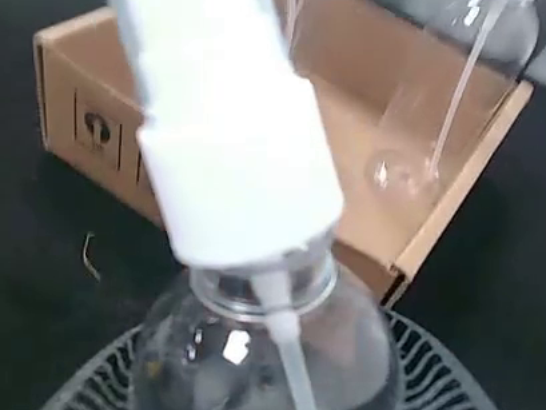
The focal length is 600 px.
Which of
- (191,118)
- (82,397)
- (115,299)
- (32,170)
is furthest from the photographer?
(32,170)

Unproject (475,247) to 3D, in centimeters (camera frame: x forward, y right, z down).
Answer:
(26.5, 8.9, 1.9)

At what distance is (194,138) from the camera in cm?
7.9

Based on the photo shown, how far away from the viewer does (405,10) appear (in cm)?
47.8

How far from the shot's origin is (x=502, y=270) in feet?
0.849

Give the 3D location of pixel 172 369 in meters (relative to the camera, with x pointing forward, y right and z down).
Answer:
(0.098, -0.016, 0.027)

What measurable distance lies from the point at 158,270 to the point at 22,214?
0.054 metres

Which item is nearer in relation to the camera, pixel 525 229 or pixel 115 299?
pixel 115 299

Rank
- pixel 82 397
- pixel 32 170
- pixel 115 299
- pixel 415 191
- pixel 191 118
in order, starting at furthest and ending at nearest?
pixel 415 191, pixel 32 170, pixel 115 299, pixel 82 397, pixel 191 118

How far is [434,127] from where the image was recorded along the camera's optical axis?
0.806 feet

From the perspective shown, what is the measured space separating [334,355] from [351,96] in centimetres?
23.7

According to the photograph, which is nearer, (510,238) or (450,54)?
(450,54)

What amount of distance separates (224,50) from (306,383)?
0.051 meters

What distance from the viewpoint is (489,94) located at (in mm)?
232

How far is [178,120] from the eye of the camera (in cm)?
7.9

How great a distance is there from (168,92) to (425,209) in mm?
208

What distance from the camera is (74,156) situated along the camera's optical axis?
0.234m

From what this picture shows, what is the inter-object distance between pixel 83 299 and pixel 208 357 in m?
0.124

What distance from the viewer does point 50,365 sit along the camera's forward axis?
7.39 inches

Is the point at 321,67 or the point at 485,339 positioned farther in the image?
the point at 321,67

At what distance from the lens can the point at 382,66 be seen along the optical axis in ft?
0.985

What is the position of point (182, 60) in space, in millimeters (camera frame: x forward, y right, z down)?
(78, -11, -18)

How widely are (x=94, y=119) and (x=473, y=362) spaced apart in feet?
0.533
